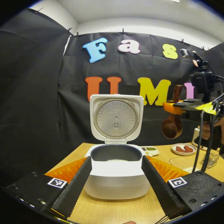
**Question:** Estimate the camera's range to the dark round inner pot @ (116, 153). (in inches) Roughly is fine. Don't use digits.
**Answer:** Seventeen inches.

**Question:** Guess how far point (42, 108) is from the lens. (in inches) Roughly is fine. Don't use digits.
**Answer:** Twenty-seven inches.

**Question:** Depth reading at point (54, 99), in inches? Roughly is fine. Don't use digits.
**Answer:** Thirty-two inches.

**Question:** Quick one: depth of point (35, 129), in inches? Roughly is fine. Don't use digits.
**Answer:** Twenty-four inches.

**Question:** Distance of point (95, 78) from the lens, in inches? Roughly is fine. Don't use digits.
**Answer:** Thirty-three inches.

**Question:** Estimate, in the real 3D scene, the distance from point (42, 108) to point (35, 129). (in inches) Roughly is fine. Don't use digits.
**Answer:** Seven inches.

